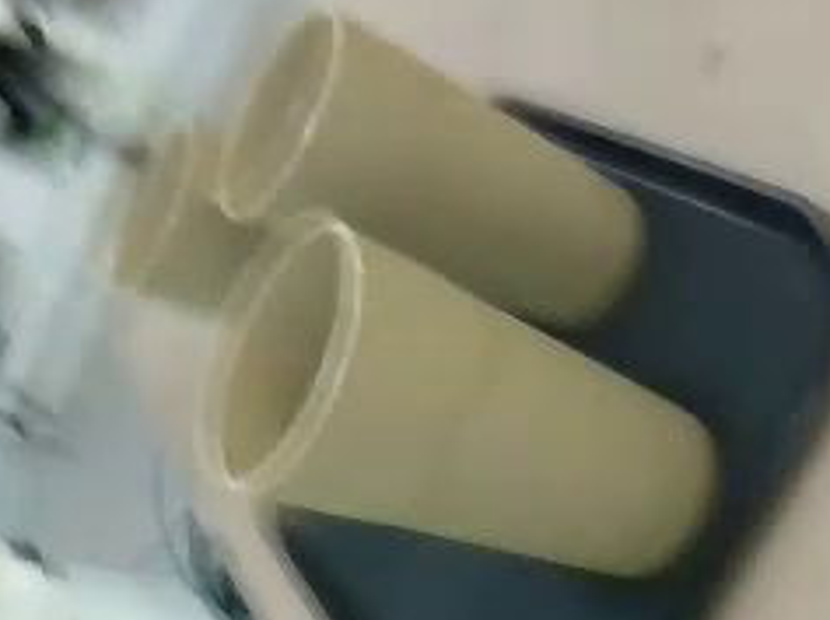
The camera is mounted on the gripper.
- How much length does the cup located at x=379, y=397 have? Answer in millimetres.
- It measures roughly 169 mm.
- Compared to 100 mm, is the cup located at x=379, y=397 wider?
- Nope.
